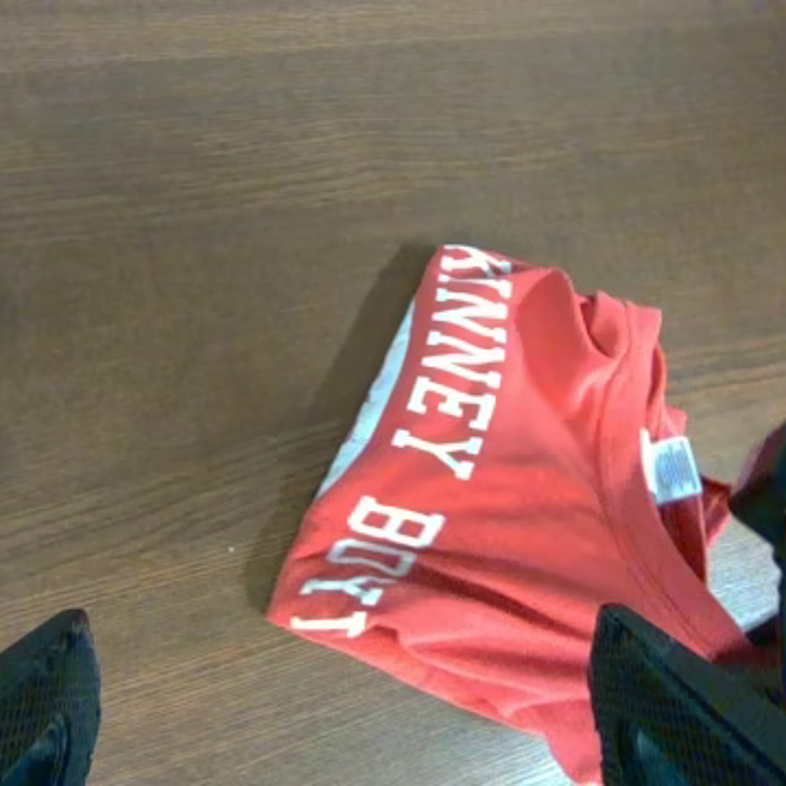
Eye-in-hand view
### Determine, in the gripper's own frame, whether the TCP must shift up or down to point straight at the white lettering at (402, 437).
To aim directly at the white lettering at (402, 437), the end effector must shift, in its own frame, down.

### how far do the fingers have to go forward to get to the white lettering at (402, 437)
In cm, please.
23.4 centimetres in the pointing direction.

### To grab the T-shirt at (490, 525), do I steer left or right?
Right, I think.

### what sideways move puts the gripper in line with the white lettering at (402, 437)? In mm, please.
About 27 millimetres to the right.

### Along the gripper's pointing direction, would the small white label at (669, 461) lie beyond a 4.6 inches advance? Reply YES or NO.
YES

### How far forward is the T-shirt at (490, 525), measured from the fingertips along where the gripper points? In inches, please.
Around 8.5 inches forward.

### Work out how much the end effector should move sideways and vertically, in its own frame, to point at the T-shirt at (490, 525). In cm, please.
To center the T-shirt at (490, 525) on the tool axis, the gripper moves 7.0 centimetres to the right and 14.0 centimetres down.

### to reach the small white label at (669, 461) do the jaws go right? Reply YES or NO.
YES

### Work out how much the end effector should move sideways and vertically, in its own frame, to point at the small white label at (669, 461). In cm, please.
You'd move 17.2 centimetres to the right and 12.7 centimetres down.

